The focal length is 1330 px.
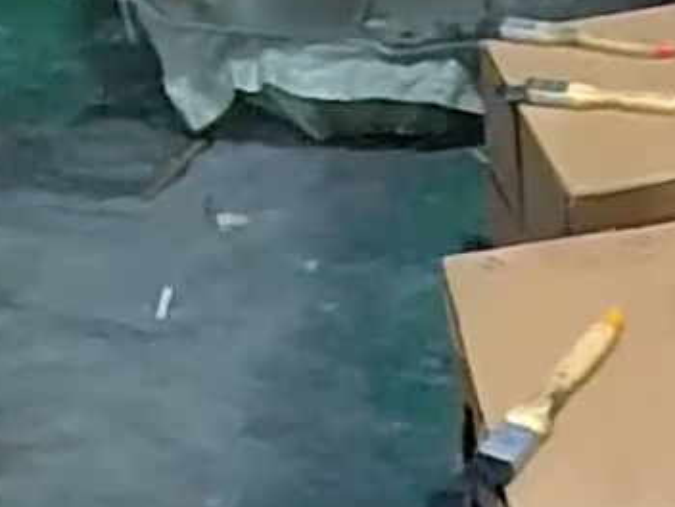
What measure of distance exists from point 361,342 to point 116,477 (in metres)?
0.245

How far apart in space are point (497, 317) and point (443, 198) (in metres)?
0.585

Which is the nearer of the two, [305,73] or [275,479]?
[275,479]

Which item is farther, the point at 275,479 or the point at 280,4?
the point at 280,4

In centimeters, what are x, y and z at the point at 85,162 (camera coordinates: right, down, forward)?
(-26.6, -9.6, 142.4)

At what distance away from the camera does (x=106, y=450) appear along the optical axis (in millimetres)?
1073

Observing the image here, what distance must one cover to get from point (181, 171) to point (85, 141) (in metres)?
0.130

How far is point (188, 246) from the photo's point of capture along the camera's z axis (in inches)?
51.25

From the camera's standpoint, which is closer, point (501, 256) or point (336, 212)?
point (501, 256)

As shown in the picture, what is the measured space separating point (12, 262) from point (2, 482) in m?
0.284

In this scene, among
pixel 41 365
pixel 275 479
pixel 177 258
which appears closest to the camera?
pixel 275 479

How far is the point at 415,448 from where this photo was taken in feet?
3.389

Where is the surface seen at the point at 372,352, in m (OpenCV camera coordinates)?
(0.031, 0.085, 1.150)

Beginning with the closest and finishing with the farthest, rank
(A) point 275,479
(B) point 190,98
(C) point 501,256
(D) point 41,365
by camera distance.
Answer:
(C) point 501,256 → (A) point 275,479 → (D) point 41,365 → (B) point 190,98

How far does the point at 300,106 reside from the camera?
4.612 feet

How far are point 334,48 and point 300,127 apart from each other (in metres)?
0.101

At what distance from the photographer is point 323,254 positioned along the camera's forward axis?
1282mm

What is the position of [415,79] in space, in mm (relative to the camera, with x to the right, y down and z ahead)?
(77, -172, 1318)

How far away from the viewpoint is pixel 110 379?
1.142 m

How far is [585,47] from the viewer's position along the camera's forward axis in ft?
3.327

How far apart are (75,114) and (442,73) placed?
46.5 cm

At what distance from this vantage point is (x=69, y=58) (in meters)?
1.651

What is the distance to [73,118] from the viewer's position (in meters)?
1.533
